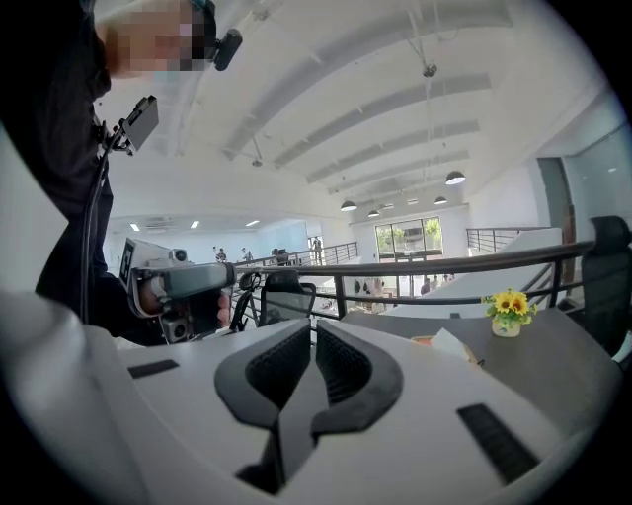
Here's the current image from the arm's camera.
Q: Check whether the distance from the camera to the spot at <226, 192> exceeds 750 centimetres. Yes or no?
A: No.
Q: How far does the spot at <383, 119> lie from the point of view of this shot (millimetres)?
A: 2494
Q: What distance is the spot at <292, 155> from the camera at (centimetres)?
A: 359.3
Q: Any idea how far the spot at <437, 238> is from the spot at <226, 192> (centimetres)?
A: 773.8
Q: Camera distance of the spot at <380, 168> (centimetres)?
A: 447.2
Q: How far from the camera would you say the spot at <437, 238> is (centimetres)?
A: 530.1
